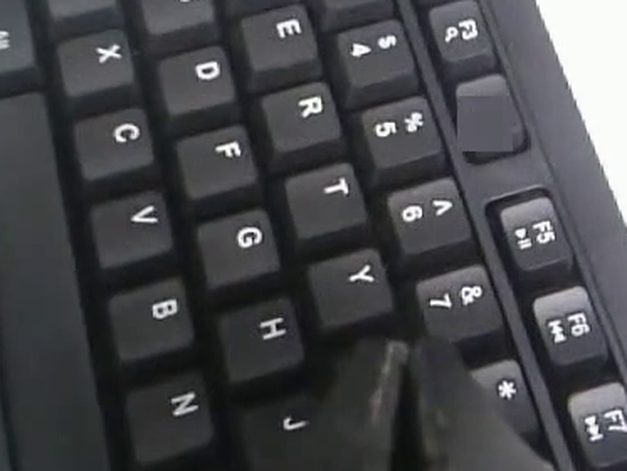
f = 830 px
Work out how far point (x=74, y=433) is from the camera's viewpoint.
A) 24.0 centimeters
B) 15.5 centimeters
B
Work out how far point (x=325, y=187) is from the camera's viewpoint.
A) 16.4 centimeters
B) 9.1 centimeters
A
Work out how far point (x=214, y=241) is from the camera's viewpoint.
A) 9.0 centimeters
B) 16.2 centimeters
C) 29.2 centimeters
B
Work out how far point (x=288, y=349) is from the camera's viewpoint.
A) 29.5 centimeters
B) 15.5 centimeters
B
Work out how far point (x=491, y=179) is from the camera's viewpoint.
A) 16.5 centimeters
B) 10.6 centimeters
A
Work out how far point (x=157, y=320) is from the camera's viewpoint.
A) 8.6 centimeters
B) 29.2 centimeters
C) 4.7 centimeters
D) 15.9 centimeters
D
